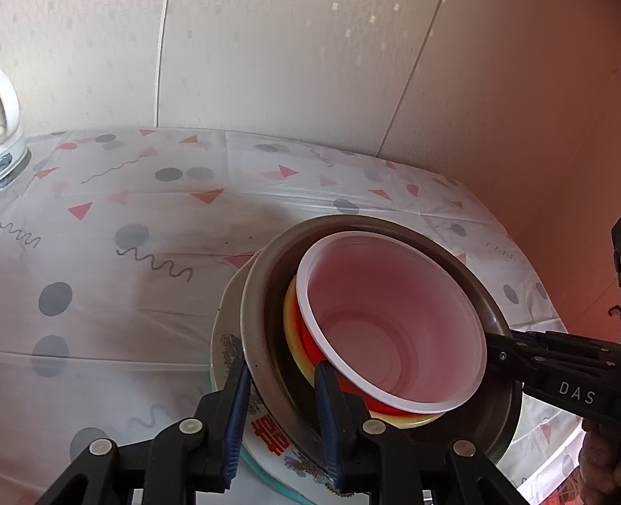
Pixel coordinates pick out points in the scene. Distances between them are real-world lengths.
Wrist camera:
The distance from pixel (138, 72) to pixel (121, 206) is 0.23 m.
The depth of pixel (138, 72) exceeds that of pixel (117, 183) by 0.05 m.
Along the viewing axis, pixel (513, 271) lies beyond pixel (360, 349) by 0.19 m.
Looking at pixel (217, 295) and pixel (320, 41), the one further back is pixel (320, 41).
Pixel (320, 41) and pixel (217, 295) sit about 0.39 m from each other.
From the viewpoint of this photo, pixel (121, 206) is 0.24 m away.
